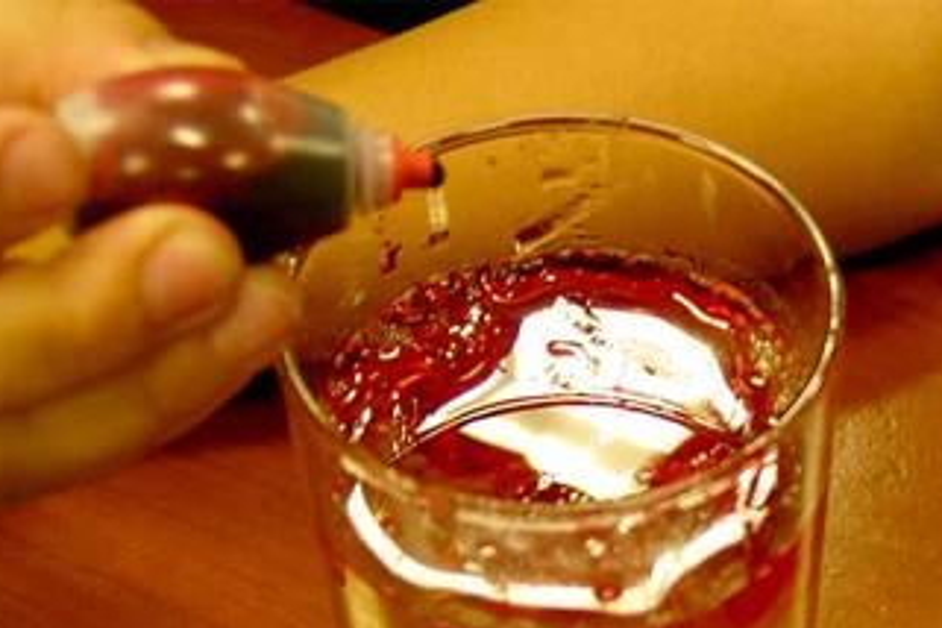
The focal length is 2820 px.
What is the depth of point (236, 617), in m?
0.523
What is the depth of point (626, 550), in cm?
38.4
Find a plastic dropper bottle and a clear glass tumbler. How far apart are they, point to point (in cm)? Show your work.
Plastic dropper bottle: pixel (236, 154), depth ~ 35.3 cm
Clear glass tumbler: pixel (594, 603), depth ~ 38.8 cm
Gap in the image plane ~ 7.2 cm
Depth gap = 38.8 - 35.3 = 3.5 cm
Distance = sqrt(gap in the image plane**2 + depth gap**2) = sqrt(7.2**2 + 3.5**2) = 8.0 cm
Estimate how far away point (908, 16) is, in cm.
57.9
